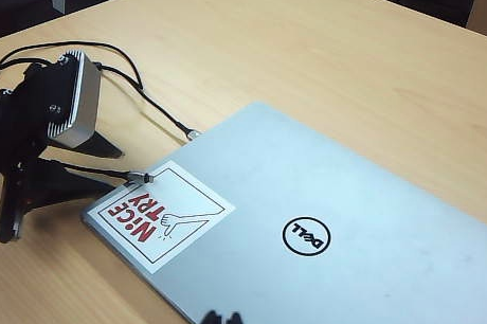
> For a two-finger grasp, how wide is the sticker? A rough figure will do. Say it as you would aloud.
Four inches.
